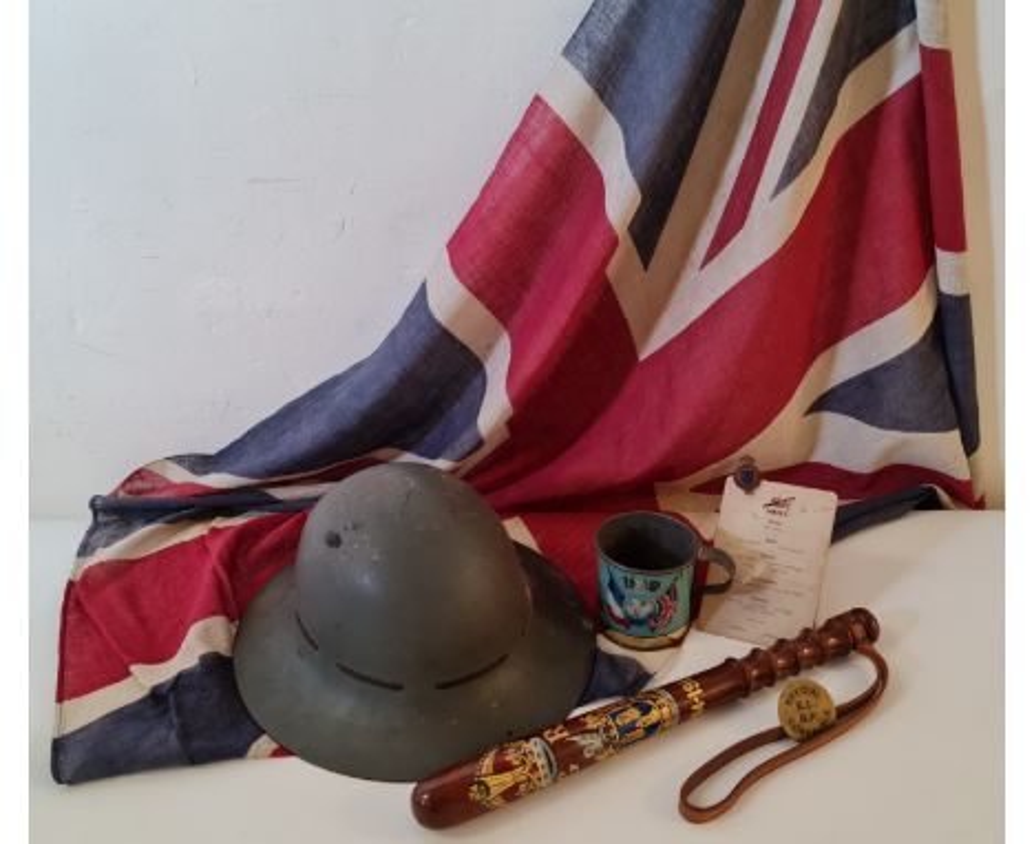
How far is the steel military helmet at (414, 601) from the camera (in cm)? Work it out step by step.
Edges: (235, 633), (596, 633)
True size ≈ 30.1 cm
Size in the image = 596 - 235 = 361 px
Focal length ≈ 960 px
Distance = focal length * true size / size in the image = 960 * 30.1 / 361 = 80.0 cm
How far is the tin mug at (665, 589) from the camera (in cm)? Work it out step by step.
Edges: (655, 511), (655, 650)
True size ≈ 13.2 cm
Size in the image = 650 - 511 = 139 px
Distance = focal length * true size / size in the image = 960 * 13.2 / 139 = 91.2 cm
